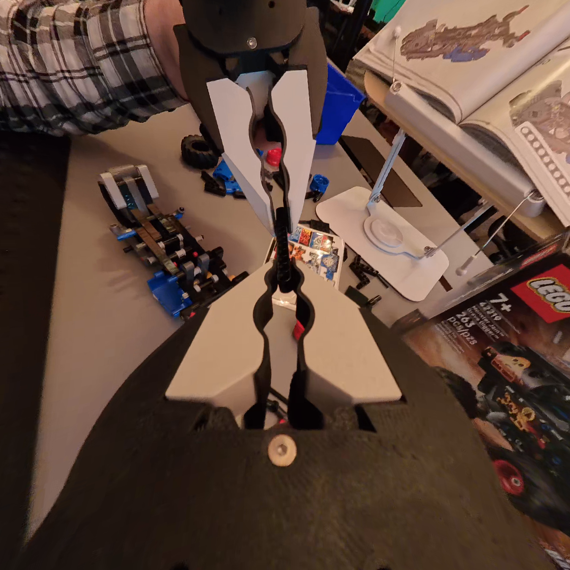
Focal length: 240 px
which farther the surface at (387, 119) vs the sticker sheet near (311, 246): surface at (387, 119)
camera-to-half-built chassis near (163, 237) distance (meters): 0.238
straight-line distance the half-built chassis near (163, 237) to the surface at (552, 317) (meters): 0.311
